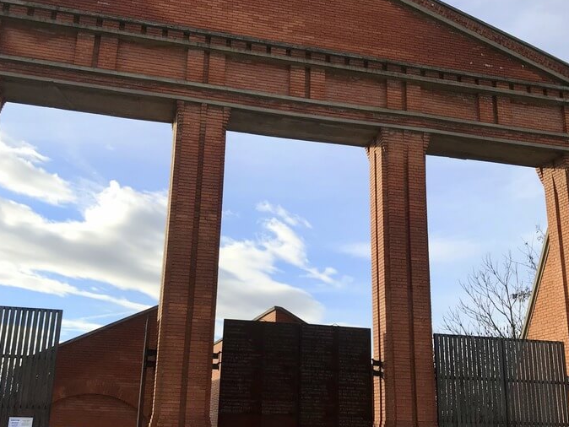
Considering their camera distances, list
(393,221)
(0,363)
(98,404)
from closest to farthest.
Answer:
(0,363) → (393,221) → (98,404)

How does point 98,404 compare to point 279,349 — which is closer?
point 279,349

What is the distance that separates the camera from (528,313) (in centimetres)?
1715

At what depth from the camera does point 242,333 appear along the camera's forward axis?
1255 cm

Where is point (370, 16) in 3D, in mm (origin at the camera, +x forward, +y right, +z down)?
(15284, 2051, -4718)

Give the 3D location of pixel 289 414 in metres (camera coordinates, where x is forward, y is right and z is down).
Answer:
(12.32, 0.11, 3.84)

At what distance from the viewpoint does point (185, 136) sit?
13222 mm

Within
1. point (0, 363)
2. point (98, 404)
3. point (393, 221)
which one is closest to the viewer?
point (0, 363)

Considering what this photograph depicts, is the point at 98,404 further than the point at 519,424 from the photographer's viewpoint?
Yes

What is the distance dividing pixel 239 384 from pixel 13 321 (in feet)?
14.3

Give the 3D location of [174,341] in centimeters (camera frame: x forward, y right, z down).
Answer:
(1207, -206, 239)

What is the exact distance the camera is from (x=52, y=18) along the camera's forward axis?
521 inches

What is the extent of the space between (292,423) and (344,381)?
136cm

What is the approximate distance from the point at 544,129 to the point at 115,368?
14.4 metres

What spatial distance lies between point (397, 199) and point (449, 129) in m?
2.25

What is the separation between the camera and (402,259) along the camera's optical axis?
45.0 ft

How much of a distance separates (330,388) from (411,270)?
304 centimetres

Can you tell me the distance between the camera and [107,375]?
66.7 ft

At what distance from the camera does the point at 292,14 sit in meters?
14.8

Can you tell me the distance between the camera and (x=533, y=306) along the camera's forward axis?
16804mm

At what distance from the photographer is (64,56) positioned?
1320cm

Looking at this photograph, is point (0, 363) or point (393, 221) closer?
point (0, 363)

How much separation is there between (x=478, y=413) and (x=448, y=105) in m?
6.92
